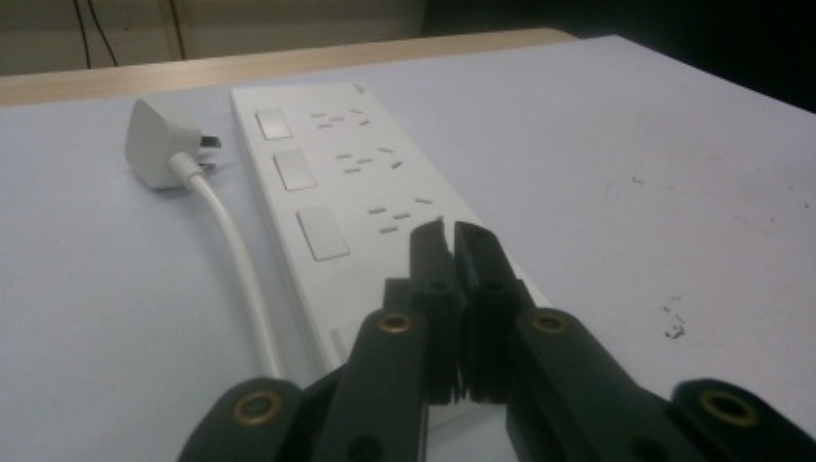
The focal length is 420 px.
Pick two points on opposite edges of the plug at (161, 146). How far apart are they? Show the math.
Actual size ≈ 3.9 cm
Opposite edges: (139, 178), (184, 115)
Size in the image = √((184 − 139)² + (178 − 115)²) = 77 px
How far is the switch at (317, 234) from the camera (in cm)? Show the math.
Actual size ≈ 1.4 cm
Opposite edges: (306, 239), (338, 226)
Size in the image = √((338 − 306)² + (239 − 226)²) = 35 px
Depth = focal length × actual size ÷ size in the image = 420 × 1.4 ÷ 35 = 16.8 cm
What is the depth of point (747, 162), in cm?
33.0
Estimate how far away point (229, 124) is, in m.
0.267
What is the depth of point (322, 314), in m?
0.140
